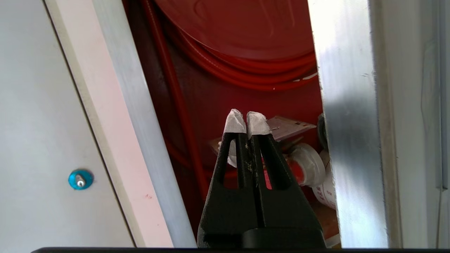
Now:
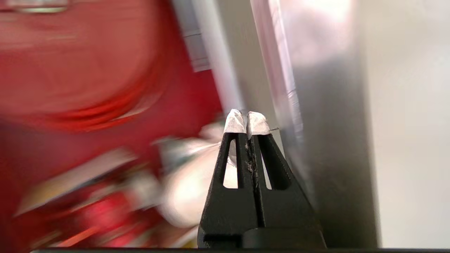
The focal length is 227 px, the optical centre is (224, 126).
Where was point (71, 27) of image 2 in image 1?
out of view
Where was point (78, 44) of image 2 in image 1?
out of view
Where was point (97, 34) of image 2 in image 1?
out of view
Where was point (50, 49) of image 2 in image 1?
out of view
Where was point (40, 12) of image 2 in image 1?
out of view
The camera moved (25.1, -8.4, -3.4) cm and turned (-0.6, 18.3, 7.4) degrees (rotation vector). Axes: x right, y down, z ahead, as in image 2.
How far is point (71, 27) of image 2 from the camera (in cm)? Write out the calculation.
In image 1: out of view, so can't triangulate
Depth by eye ≈ 43.9 cm
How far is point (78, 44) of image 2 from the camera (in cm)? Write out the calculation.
In image 1: out of view, so can't triangulate
Depth by eye ≈ 44.9 cm
